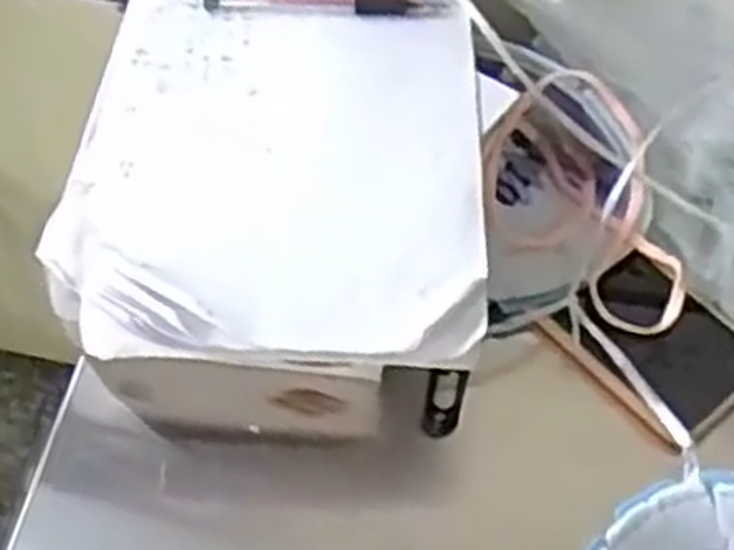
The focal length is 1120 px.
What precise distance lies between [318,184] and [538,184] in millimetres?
160

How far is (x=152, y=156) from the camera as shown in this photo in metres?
0.565

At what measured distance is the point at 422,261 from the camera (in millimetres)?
533

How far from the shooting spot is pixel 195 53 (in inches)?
23.90

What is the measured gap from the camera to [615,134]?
0.634 metres

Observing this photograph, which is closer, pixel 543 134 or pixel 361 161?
pixel 361 161

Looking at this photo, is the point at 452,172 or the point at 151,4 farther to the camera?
the point at 151,4

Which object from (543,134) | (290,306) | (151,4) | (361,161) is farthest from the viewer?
(543,134)

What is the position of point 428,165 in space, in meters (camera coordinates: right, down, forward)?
(0.031, -0.055, 0.565)

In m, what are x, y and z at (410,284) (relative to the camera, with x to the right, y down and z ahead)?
(0.021, 0.005, 0.523)

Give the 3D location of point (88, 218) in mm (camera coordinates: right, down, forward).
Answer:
(-135, -27, 545)

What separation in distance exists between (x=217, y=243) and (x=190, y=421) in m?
0.135

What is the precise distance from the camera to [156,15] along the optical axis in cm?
61.9

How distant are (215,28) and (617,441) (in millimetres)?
327

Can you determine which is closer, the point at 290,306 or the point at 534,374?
the point at 290,306

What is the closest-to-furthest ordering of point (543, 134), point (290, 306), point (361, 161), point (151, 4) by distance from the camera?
1. point (290, 306)
2. point (361, 161)
3. point (151, 4)
4. point (543, 134)

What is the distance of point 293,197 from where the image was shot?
1.821ft

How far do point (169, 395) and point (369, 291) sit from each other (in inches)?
6.45

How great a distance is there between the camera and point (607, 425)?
2.115ft

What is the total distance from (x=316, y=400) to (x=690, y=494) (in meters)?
0.247

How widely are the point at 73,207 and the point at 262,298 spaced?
0.112 m

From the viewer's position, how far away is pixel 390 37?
615mm

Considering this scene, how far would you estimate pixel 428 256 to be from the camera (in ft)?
1.756
